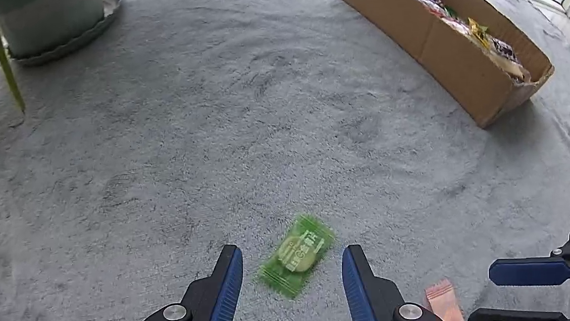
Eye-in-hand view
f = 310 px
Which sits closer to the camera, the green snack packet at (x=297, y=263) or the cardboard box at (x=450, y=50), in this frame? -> The green snack packet.
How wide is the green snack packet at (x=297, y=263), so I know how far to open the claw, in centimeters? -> 2.4 centimeters.
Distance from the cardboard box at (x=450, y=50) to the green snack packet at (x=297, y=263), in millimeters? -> 240 millimeters.
